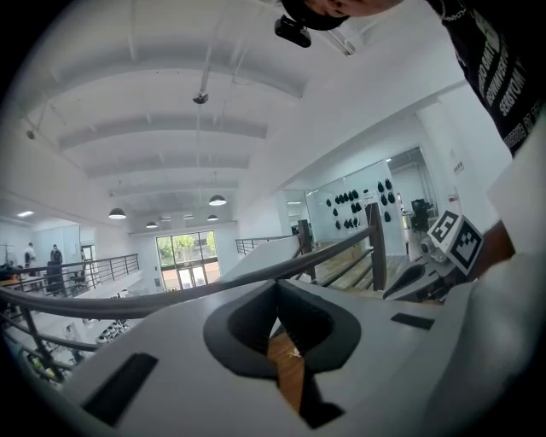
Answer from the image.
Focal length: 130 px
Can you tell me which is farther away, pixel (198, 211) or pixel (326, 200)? pixel (198, 211)
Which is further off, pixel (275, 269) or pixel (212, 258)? pixel (212, 258)
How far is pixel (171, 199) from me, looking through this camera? ~4.90 m
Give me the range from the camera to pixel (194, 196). ~5.28 m
